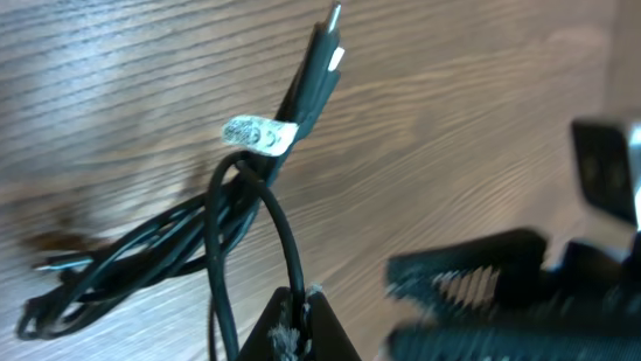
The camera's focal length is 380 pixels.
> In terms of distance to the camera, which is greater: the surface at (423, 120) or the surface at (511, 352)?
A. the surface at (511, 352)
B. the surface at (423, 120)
B. the surface at (423, 120)
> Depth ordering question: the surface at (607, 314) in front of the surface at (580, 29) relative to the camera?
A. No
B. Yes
B. Yes
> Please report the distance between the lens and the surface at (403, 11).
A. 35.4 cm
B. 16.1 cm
A. 35.4 cm
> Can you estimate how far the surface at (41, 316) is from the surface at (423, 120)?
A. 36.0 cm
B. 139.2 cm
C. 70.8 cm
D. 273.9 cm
A. 36.0 cm
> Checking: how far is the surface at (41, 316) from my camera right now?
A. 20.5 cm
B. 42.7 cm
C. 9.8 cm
A. 20.5 cm
